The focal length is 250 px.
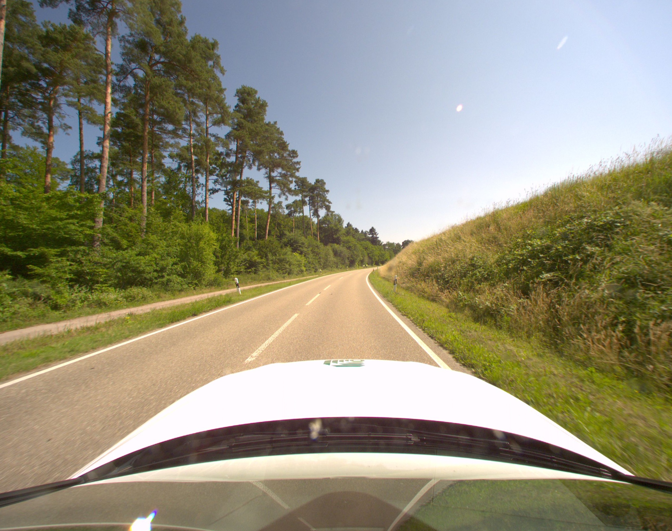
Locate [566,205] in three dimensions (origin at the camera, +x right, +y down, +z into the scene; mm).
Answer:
(7869, -1997, 8759)

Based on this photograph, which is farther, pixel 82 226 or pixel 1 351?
pixel 82 226

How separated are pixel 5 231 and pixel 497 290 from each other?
1918cm

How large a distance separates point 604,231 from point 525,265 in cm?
172

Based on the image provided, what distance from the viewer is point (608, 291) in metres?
4.59

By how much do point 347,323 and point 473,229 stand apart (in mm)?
13349

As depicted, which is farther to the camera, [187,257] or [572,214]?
[187,257]

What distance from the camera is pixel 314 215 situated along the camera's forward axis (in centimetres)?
7320

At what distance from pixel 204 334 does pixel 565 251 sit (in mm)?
8744

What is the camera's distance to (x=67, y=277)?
1173 centimetres

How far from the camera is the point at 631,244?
5242 millimetres

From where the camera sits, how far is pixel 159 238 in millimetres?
20423

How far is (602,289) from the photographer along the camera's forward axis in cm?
457

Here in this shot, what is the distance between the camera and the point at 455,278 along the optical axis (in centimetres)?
1042

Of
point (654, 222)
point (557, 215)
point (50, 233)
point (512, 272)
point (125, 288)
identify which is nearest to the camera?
point (654, 222)

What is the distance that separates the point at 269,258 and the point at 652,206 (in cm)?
4338

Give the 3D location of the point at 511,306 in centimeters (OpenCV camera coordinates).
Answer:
(388, 94, 570)

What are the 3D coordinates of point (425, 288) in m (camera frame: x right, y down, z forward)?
(3.95, 1.12, 11.68)

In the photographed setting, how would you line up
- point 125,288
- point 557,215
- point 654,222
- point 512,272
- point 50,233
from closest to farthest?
point 654,222 < point 512,272 < point 557,215 < point 50,233 < point 125,288

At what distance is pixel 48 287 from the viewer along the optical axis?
11362 mm

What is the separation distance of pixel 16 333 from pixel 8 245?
21.5 ft

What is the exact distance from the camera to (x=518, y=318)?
551cm

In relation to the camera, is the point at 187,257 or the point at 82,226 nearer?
the point at 82,226
